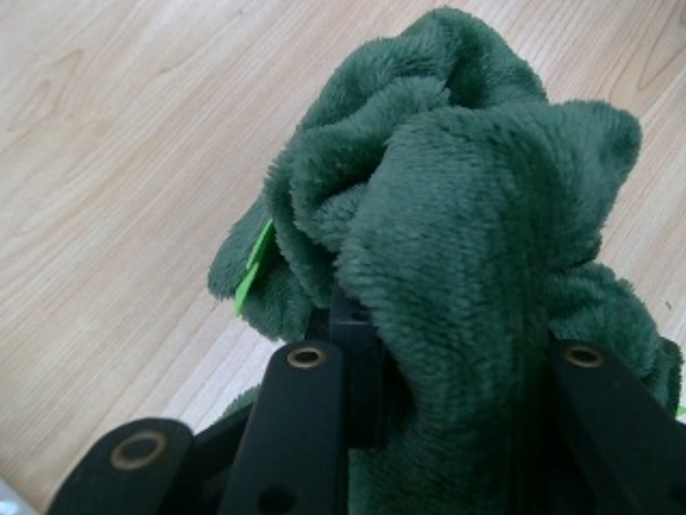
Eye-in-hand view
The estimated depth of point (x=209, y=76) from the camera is 264 mm.
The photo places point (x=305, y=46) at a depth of 263 mm.
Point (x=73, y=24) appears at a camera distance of 281 mm.
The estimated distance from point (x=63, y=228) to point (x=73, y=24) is 124 mm.
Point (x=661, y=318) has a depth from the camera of 214 mm.
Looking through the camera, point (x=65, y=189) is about 258 mm away.
